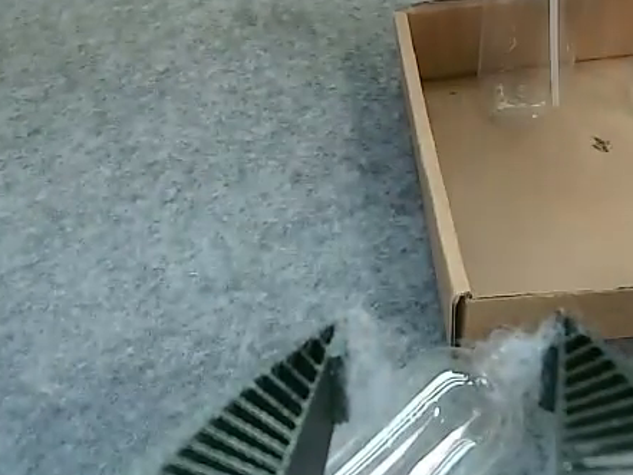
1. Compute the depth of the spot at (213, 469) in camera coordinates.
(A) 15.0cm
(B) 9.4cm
B
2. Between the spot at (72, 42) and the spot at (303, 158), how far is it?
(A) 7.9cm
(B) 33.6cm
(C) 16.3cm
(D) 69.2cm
C
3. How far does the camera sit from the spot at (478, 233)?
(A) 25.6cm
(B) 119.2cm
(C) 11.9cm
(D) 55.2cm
A
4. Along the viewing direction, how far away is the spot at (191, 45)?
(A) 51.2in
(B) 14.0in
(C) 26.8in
B
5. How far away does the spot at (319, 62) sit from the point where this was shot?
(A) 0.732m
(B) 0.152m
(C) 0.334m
C
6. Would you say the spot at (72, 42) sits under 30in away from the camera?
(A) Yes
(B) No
A
